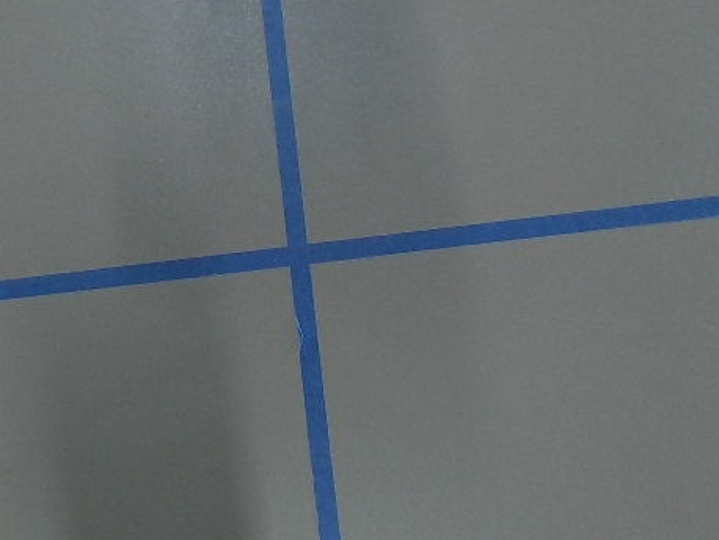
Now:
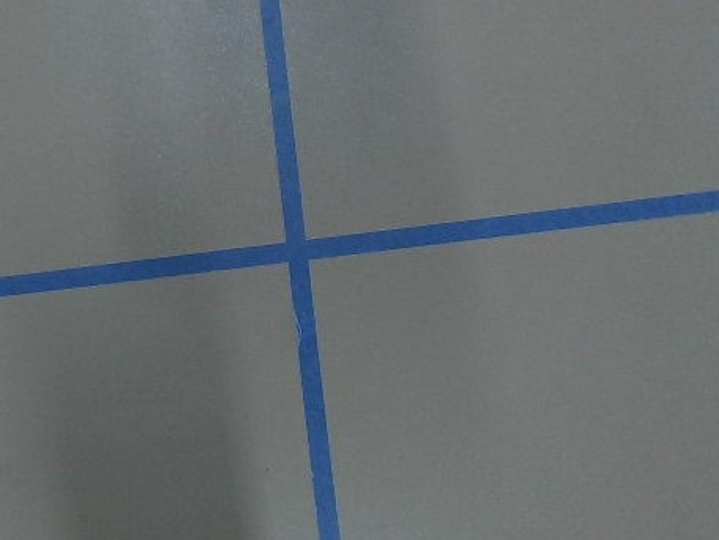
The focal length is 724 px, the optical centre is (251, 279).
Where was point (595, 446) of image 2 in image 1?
[596, 451]
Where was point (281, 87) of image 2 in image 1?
[283, 91]
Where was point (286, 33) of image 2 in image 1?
[288, 37]
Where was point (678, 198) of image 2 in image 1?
[679, 203]
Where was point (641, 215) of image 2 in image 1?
[642, 220]
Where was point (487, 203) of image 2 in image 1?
[488, 207]
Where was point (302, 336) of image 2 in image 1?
[303, 340]
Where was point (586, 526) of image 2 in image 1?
[586, 531]
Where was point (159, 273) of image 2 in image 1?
[160, 277]
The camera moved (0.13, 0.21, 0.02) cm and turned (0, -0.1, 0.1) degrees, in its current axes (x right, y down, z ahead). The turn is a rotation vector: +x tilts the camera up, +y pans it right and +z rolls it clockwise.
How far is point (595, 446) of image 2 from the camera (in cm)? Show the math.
In image 1: (596, 451)
Lens distortion: small
Without the rotation = (596, 451) rotated by (0, 0.1, -0.1) degrees = (598, 451)
Parallax in y = 451 - 446 = 5 px, too small to triangulate
Depth ≈ 34.5 cm
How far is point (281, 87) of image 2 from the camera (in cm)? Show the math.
In image 1: (283, 91)
Lens distortion: small
Without the rotation = (283, 91) rotated by (0, 0.1, -0.1) degrees = (284, 91)
Parallax in y = 91 - 87 = 4 px, too small to triangulate
Depth ≈ 36.9 cm
